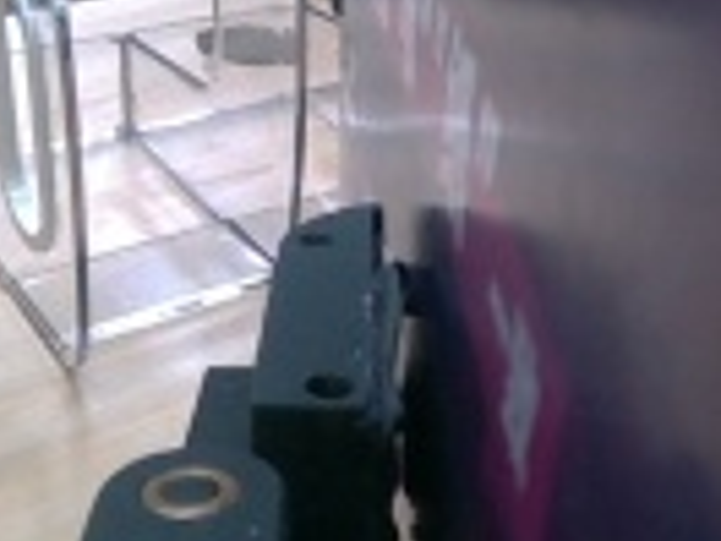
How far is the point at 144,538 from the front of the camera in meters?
0.07

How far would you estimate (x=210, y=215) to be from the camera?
42.1 cm

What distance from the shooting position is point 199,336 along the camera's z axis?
0.36 m

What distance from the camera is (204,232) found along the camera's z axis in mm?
412

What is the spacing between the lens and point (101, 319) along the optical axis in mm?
365

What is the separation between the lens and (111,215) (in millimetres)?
416

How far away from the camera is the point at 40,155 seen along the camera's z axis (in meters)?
0.31

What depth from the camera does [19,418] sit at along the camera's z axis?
1.066 feet
